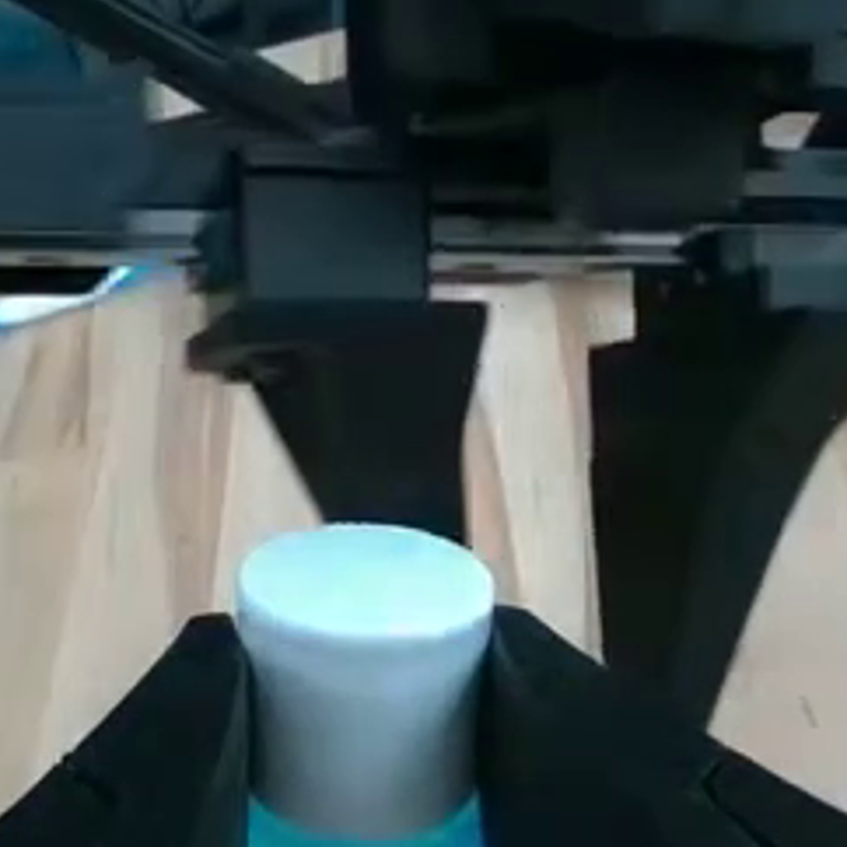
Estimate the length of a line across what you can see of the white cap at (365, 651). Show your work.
Physical span ≈ 2.8 cm
Edges: (365, 526), (365, 838)
Span in pixels = 838 − 526 = 312 px
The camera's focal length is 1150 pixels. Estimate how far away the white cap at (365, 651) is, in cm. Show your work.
Distance from the camera = focal length × physical span / span in pixels = 1150 × 2.8 / 312 = 10.3 cm
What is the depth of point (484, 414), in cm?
36.5
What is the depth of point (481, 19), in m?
0.132
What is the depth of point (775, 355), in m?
0.149
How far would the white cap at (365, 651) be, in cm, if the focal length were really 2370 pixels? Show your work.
Distance from the camera = focal length × physical span / span in pixels = 2370 × 2.8 / 312 = 21.3 cm
